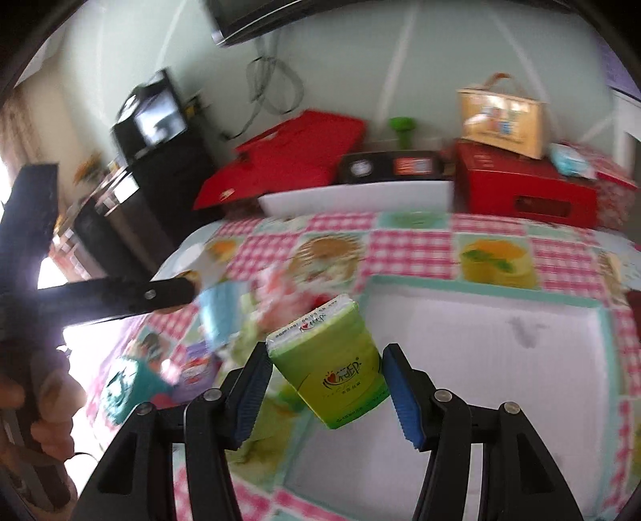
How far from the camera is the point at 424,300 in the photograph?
254 millimetres

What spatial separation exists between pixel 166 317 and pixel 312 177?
38.7cm

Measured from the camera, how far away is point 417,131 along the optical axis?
0.553m

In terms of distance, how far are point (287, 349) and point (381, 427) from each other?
0.136 metres

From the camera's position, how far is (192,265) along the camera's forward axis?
10.90 inches

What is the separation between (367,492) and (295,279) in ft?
0.919

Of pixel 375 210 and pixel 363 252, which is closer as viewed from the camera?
pixel 363 252

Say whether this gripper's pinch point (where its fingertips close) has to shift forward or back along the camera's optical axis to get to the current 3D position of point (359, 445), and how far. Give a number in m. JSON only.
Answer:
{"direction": "forward", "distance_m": 0.044}

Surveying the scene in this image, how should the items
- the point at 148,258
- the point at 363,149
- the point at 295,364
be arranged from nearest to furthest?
the point at 295,364 < the point at 363,149 < the point at 148,258

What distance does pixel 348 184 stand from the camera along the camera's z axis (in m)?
0.432

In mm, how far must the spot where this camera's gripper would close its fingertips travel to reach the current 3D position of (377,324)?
136

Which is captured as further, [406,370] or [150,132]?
[150,132]

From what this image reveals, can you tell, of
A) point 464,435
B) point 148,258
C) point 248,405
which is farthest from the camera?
point 148,258

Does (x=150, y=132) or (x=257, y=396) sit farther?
(x=150, y=132)

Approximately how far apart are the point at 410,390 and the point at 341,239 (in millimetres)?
314

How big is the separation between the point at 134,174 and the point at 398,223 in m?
0.740

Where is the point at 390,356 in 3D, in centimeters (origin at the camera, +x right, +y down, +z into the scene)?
(2.9, 3.3, 10.4)

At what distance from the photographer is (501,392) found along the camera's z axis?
0.524 ft

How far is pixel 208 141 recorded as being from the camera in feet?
2.554

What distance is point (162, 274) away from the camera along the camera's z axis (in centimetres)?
48.4

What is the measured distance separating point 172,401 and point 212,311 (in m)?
0.124

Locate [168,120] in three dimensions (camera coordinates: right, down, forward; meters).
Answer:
(-0.576, -0.594, 0.620)

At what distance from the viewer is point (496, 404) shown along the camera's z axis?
0.509ft

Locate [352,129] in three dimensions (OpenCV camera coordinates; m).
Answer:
(0.069, -0.377, 0.522)

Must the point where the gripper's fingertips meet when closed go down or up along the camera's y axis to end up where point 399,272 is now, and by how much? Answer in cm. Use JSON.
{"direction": "up", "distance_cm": 4.9}

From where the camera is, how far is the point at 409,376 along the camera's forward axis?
0.289ft

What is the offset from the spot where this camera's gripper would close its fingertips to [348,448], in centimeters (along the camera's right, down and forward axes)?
(1.9, 10.4, 4.4)
